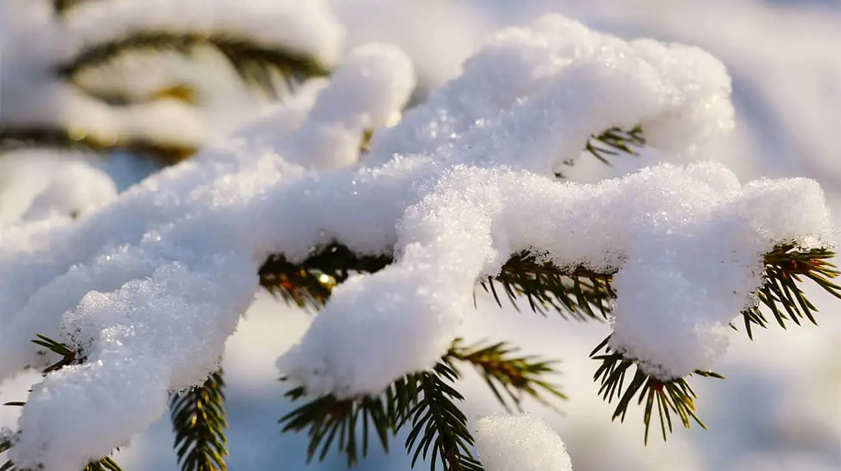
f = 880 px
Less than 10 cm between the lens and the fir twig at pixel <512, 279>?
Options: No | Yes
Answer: No
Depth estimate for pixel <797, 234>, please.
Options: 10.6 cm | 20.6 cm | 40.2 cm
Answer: 20.6 cm
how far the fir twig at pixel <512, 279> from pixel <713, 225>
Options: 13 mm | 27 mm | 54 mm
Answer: 54 mm
